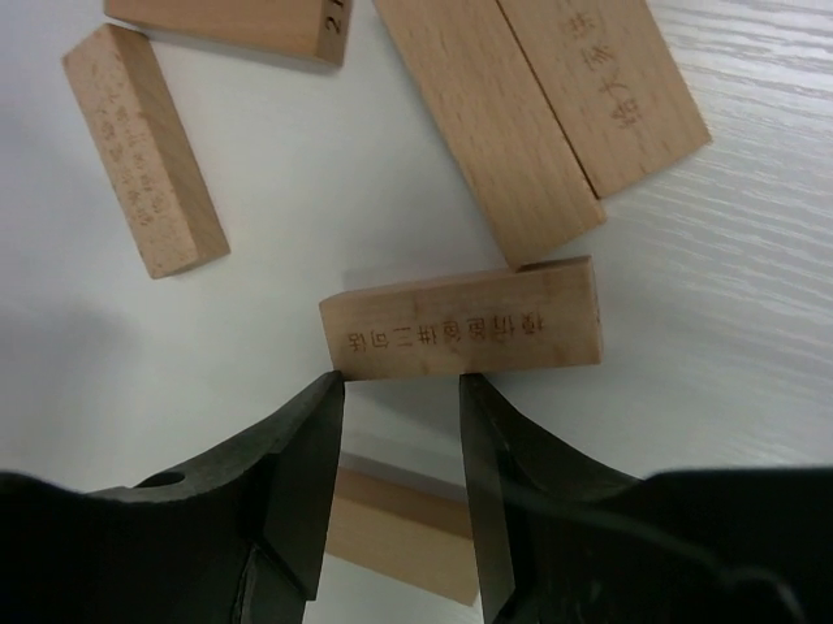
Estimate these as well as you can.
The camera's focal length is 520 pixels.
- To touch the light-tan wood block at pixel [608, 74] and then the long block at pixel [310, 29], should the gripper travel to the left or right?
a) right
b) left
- b
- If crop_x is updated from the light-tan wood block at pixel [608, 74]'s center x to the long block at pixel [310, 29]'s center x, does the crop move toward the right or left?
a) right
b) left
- b
